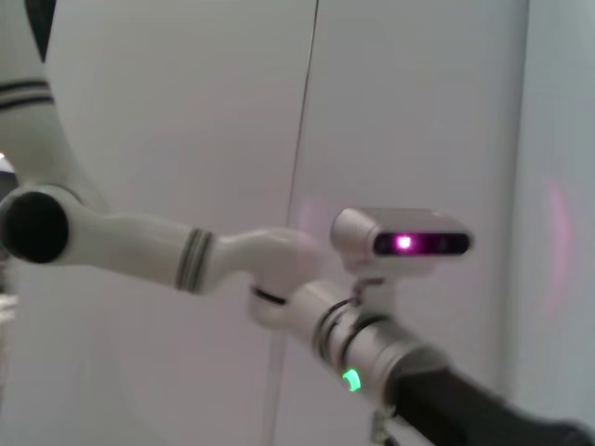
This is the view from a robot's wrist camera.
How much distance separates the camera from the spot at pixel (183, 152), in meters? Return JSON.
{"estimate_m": 0.856}
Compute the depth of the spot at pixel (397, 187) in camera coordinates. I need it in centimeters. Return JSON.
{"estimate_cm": 89.1}
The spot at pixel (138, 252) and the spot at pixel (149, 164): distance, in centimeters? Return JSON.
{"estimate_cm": 38.5}
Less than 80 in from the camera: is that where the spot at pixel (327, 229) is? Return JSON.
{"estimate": true}
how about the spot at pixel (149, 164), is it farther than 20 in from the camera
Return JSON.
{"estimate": true}
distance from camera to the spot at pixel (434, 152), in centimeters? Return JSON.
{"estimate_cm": 90.2}
